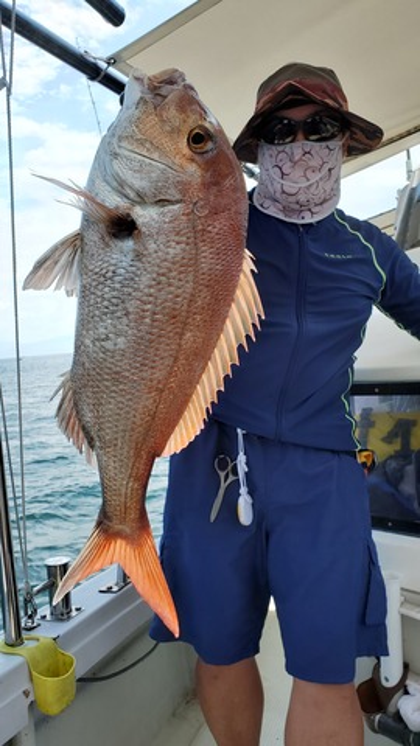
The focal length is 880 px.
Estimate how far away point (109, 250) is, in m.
1.472
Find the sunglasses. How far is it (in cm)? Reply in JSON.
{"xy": [307, 126], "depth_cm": 181.6}
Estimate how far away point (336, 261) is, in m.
1.855
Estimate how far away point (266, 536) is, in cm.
178.2
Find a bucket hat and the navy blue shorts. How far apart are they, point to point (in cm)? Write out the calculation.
Bucket hat: at (305, 90), depth ≈ 174.8 cm
Navy blue shorts: at (273, 557), depth ≈ 176.8 cm
Offset in the image plane ≈ 93.0 cm
Depth offset = 176.8 - 174.8 = 2.0 cm
Distance = sqrt(offset in the image plane^2 + depth offset^2) = sqrt(93.0^2 + 2.0^2) = 93.0 cm
